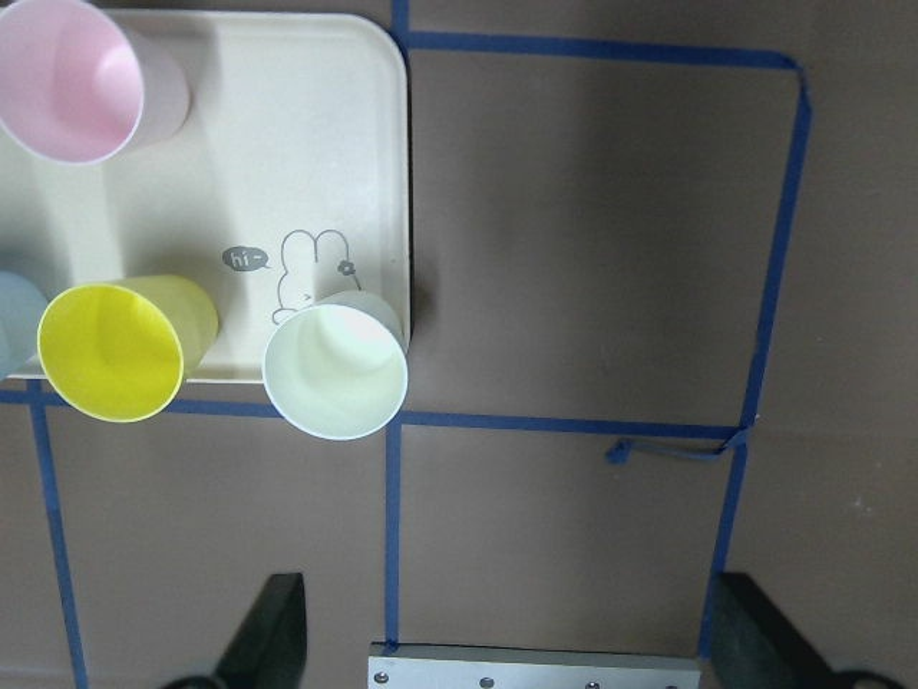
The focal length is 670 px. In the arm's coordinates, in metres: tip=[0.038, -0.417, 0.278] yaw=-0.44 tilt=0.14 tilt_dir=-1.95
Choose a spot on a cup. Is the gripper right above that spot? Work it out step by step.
Cup: at (336, 365)
Spot straight below the gripper: (480, 329)
Error right in the picture ≈ -0.094 m
Error up in the picture ≈ -0.022 m
Picture right, in the arm's axes = (cos(yaw), sin(yaw)) = (cos(-0.44), sin(-0.44)) = (0.905, -0.426)
Picture up, in the arm's axes = (-sin(yaw), cos(yaw)) = (0.426, 0.905)
Move = error right × picture right + error up × picture up = -0.094 × (0.905, -0.426) + (-0.022) × (0.426, 0.905) = (-0.094, 0.020) m
Goal = tip + move = (0.038, -0.417) + (-0.094, 0.020) = (-0.056, -0.397) m
Length of the move = √((-0.094)² + 0.020²) = 0.096 m
Lined up (within 0.02 m)? 0.096 ≥ 0.02, so no
